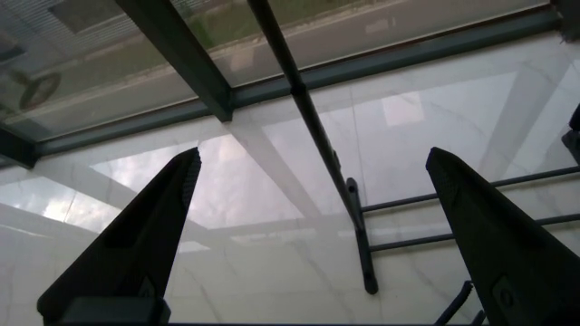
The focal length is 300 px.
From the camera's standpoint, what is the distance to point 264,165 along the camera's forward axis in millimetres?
1249

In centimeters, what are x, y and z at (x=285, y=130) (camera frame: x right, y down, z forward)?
(0.1, -14.8, 128.9)

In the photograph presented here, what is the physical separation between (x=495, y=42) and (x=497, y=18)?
0.085m

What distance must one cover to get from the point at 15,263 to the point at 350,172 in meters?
1.623

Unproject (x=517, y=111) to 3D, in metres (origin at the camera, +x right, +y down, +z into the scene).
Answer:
(0.815, -0.188, 1.024)

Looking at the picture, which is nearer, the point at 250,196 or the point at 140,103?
the point at 250,196

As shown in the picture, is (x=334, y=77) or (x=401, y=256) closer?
(x=401, y=256)

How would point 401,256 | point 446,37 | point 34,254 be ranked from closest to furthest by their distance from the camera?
1. point 401,256
2. point 446,37
3. point 34,254

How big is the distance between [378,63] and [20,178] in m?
2.045

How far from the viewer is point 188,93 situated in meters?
1.403

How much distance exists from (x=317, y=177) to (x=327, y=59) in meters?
0.510

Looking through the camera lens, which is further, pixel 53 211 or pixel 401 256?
pixel 53 211

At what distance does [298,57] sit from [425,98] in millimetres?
538

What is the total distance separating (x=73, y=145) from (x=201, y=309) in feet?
3.960

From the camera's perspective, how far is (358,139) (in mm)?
1168

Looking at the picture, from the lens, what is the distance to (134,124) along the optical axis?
4.929 ft

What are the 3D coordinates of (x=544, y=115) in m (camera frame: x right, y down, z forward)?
(0.883, -0.170, 0.992)

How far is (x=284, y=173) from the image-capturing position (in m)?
1.205

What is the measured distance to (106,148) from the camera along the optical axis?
5.163 ft

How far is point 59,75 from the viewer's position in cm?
127.4

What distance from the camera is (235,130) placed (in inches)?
54.01

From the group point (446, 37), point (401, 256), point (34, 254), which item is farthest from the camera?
point (34, 254)

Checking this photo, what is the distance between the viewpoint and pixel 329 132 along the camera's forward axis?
121.2 cm
